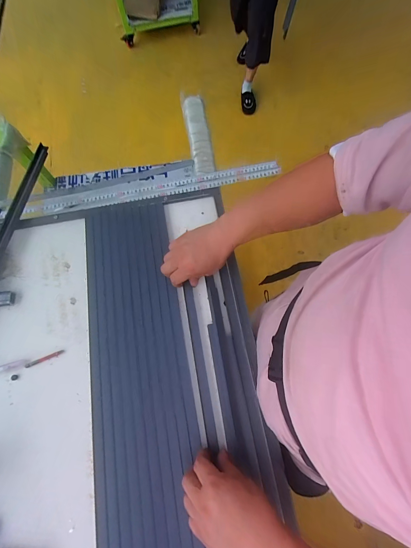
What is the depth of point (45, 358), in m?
0.463
